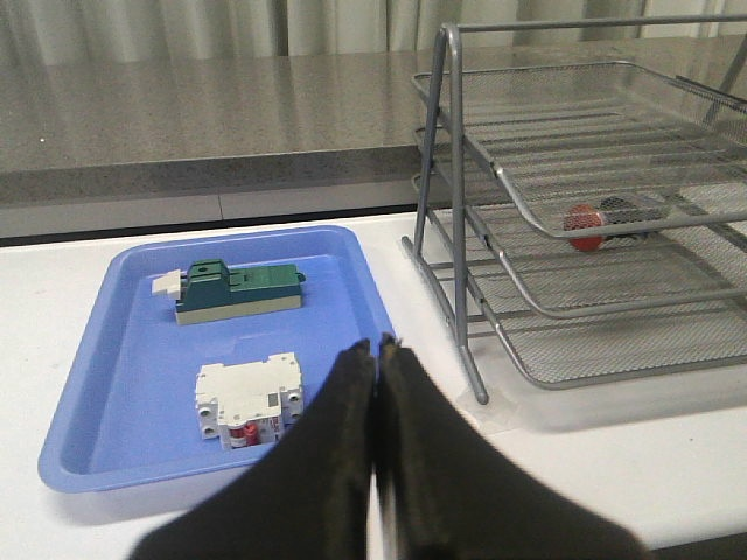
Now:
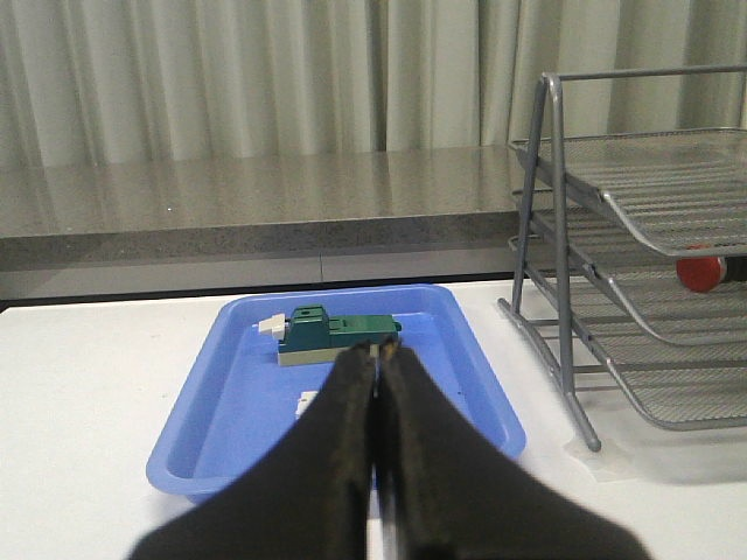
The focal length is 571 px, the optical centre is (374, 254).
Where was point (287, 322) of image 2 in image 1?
[184, 279]
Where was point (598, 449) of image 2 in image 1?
[485, 402]
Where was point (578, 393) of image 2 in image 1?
[470, 342]
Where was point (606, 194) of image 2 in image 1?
[499, 170]
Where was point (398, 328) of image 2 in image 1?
[301, 279]
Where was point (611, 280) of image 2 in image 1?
[501, 253]
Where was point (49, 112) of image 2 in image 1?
out of view
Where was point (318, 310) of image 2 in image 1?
[216, 266]
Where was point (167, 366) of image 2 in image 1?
[55, 330]
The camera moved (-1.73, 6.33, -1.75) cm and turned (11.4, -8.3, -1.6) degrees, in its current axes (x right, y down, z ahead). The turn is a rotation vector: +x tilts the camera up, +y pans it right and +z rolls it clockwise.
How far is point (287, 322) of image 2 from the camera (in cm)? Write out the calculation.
Match in image 1: (184, 279)
Lens distortion: small
With the camera's turn undone = (184, 279) rotated by (-11.4, 8.3, 1.6) degrees = (266, 388)
Parallax in y = 388 - 322 = 66 px
Pixels from centre = 388 - 254 = 134 px
Depth = (focal length × move down - pixels from centre × move ahead) / parallax = (571 × 6.33 - 134 × (-1.75)) / 66 = (3614.43 - (-234.5)) / 66 = 3848.93 / 66 = 58.3 cm
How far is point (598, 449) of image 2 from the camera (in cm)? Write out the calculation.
Match in image 1: (485, 402)
Lens distortion: small
With the camera's turn undone = (485, 402) rotated by (-11.4, 8.3, 1.6) degrees = (580, 546)
Parallax in y = 546 - 449 = 97 px
Pixels from centre = 546 - 254 = 292 px
Depth = (focal length × move down - pixels from centre × move ahead) / parallax = (571 × 6.33 - 292 × (-1.75)) / 97 = (3614.43 - (-511)) / 97 = 4125.43 / 97 = 42.5 cm
